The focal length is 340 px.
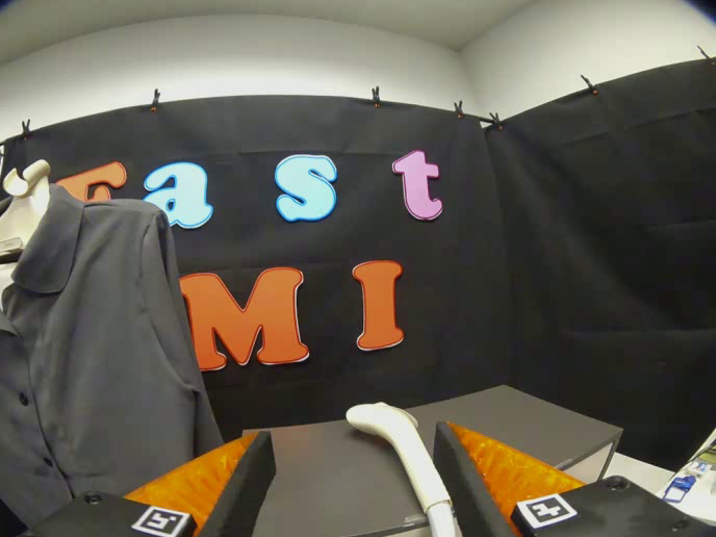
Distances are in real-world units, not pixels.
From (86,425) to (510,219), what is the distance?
4.842 ft

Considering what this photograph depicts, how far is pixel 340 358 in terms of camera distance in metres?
1.058

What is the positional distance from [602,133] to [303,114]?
1077mm

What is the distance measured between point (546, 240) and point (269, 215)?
0.998 metres

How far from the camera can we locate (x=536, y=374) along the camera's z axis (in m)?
1.155

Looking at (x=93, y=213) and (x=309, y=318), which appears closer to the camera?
(x=93, y=213)

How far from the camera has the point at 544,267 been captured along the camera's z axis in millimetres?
1137

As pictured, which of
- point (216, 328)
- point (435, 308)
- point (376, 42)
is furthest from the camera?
point (376, 42)

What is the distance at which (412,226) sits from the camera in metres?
1.210

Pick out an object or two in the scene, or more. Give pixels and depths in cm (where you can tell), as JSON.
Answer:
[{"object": "grey cabinet", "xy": [362, 500]}, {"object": "mannequin bust", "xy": [19, 209]}, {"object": "grey shirt", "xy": [75, 354], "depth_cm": 27.7}, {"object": "cluttered tabletop", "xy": [643, 475]}]

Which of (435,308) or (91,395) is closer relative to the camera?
(91,395)

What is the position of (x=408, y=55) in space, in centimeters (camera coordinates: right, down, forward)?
(32.4, -155.1, 167.6)

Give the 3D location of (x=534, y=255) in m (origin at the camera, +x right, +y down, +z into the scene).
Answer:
(0.689, -0.068, 1.182)

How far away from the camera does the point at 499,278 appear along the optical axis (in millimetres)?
1295

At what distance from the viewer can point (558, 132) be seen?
3.244 ft

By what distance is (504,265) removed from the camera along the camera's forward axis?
1.304 meters

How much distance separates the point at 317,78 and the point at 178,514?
182.2cm

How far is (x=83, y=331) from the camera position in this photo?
0.288 meters
